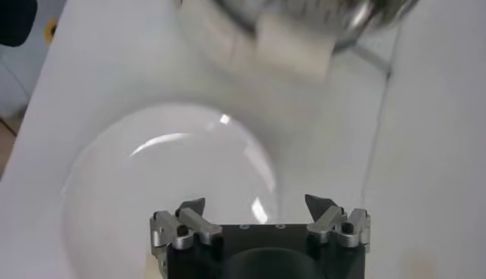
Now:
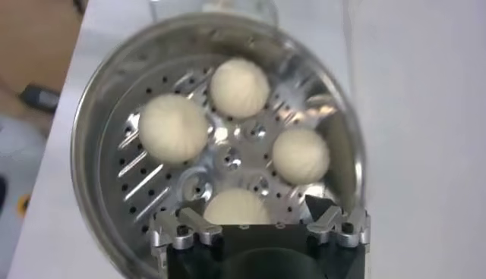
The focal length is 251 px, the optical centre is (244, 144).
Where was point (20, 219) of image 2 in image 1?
[47, 46]
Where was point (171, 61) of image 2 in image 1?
out of view
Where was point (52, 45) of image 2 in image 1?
out of view
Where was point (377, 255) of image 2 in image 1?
[386, 129]
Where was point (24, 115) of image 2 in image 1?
out of view
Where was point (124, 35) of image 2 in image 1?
out of view
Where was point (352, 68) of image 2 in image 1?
out of view
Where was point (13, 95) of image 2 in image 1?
out of view
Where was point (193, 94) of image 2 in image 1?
out of view
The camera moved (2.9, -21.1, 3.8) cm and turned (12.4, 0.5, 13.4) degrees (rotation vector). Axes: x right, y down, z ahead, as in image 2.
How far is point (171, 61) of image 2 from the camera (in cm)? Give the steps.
Match in image 1: out of view, so can't triangulate
Depth ~ 31.1 cm
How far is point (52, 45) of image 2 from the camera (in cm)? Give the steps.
Match in image 1: out of view, so can't triangulate
Depth ~ 111.7 cm
